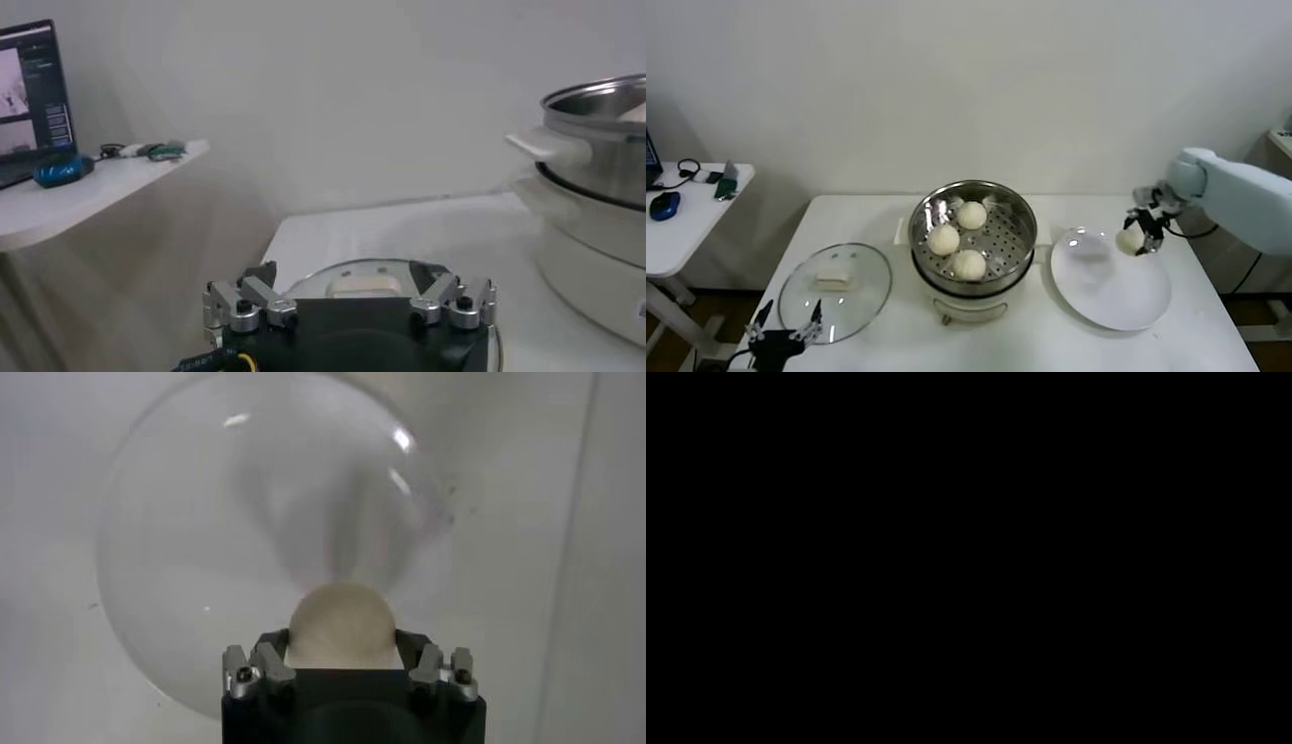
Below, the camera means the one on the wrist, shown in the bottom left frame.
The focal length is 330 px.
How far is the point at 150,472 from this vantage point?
27.3 centimetres

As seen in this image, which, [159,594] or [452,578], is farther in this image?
[452,578]

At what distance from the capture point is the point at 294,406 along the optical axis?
0.290 m

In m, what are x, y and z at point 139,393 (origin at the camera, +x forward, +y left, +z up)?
(0.282, 0.162, 0.143)

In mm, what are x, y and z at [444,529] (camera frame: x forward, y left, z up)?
(323, -115, 29)

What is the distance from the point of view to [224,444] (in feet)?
0.943

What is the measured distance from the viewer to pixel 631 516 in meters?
0.343

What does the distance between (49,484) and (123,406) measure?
0.090 meters

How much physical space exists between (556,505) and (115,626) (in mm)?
451

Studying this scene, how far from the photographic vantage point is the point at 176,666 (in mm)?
283

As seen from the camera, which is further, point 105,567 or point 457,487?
point 457,487

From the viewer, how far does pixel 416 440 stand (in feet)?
1.040

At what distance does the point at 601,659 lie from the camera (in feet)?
1.175

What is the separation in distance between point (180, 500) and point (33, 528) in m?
0.122

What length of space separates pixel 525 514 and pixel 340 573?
8.39 inches

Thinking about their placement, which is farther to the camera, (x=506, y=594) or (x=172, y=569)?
(x=506, y=594)

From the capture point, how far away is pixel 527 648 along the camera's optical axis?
36.6 centimetres

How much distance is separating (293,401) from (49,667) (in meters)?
0.311

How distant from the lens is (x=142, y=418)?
0.284m

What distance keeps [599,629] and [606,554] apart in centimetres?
8.2

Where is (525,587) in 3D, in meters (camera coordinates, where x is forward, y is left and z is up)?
(0.360, -0.218, -0.030)
